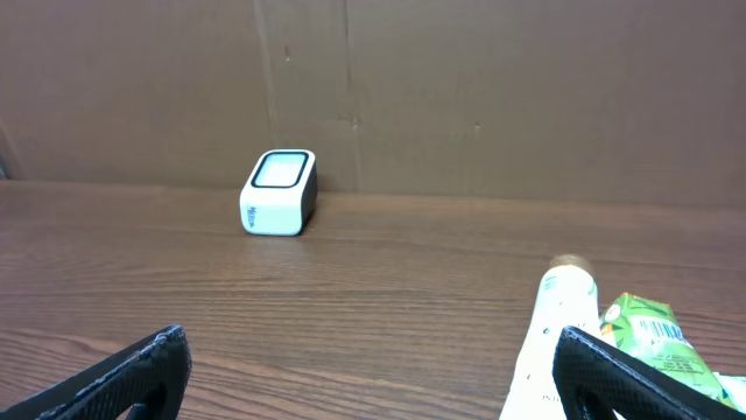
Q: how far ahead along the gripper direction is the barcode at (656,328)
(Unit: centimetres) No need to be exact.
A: 14cm
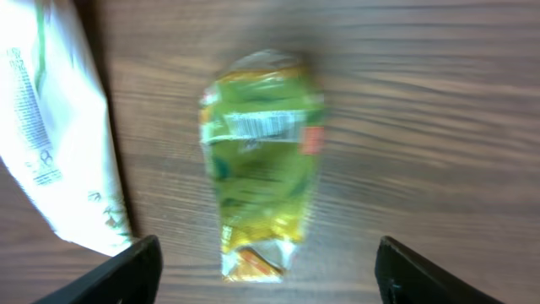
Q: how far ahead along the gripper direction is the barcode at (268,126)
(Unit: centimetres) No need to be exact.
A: 6cm
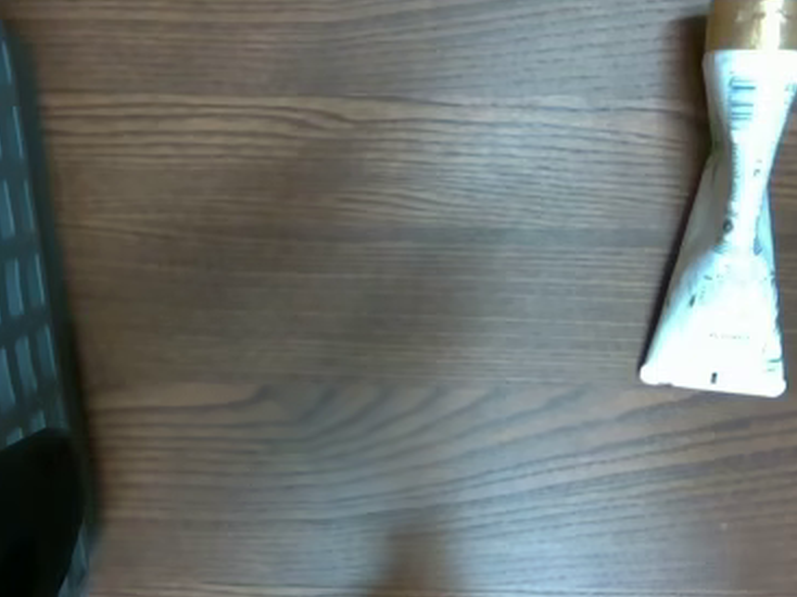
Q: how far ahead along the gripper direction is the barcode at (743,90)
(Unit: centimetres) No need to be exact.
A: 26cm
